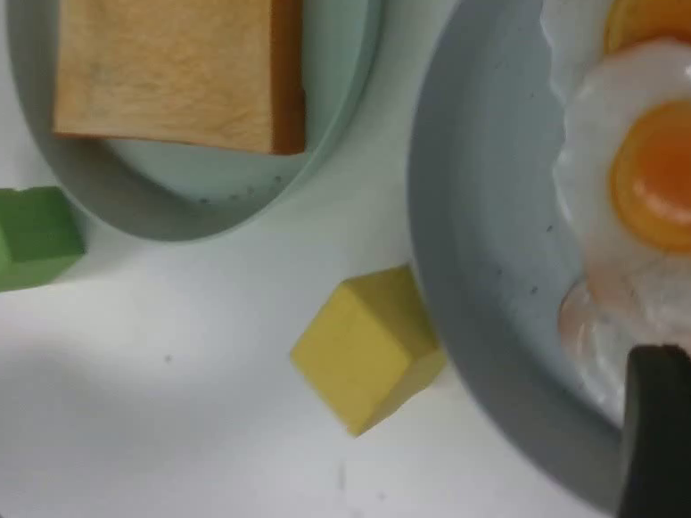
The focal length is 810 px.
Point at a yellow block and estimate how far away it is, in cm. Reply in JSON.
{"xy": [369, 358], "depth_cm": 24.7}
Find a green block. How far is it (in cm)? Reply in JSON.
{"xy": [16, 240], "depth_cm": 33.4}
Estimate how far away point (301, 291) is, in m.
0.30
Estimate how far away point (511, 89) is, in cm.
25.4
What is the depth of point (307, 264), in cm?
30.1
